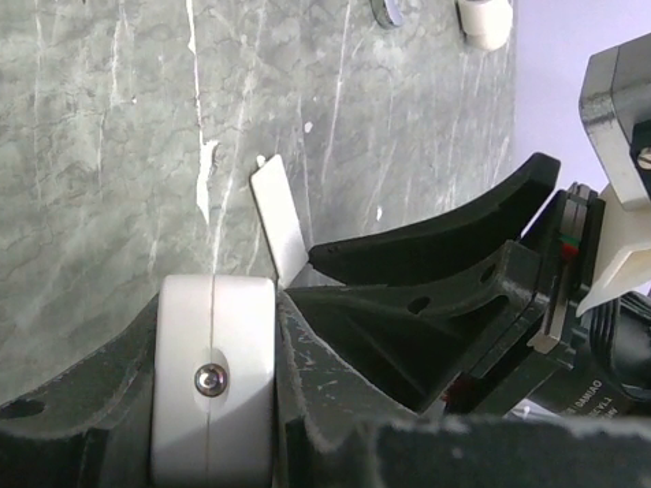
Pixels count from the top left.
Tell me the distance between the spot at (558, 358) and the spot at (62, 84). [centimeters]
roughly 17.4 centimetres
How far off is the spot at (409, 259) from whoever took this picture in centimeters?
Roughly 27.0 centimetres from the viewpoint.
Can you tell how far the spot at (512, 53) is from the camera in centimeters?
Maybe 70.0 centimetres.
Determine whether the spot at (48, 290) is positioned at a distance of less than 40 centimetres from the camera.
yes
